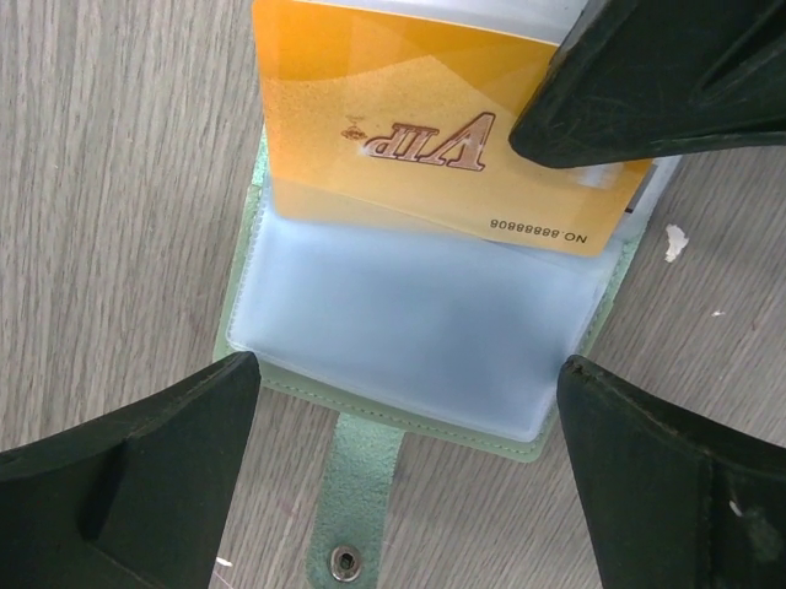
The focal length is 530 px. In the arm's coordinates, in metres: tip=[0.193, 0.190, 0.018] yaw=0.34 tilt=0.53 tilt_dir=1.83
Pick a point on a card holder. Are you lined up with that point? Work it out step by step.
Card holder: pixel (414, 328)
Going straight down, the gripper lands at: (402, 356)
Error right in the picture: about 0.004 m
Error up in the picture: about 0.009 m
Picture right, in the arm's axes = (cos(yaw), sin(yaw)) = (cos(0.34), sin(0.34)) = (0.943, 0.333)
Picture up, in the arm's axes = (-sin(yaw), cos(yaw)) = (-0.333, 0.943)
Move = error right * picture right + error up * picture up = 0.004 * (0.943, 0.333) + 0.009 * (-0.333, 0.943) = (0.001, 0.010) m
New position = tip + move = (0.193, 0.190) + (0.001, 0.010) = (0.194, 0.200) m
Distance to move = sqrt(0.001^2 + 0.010^2) = 0.010 m
Lined up (within 0.02 m)? 0.010 < 0.02, so yes
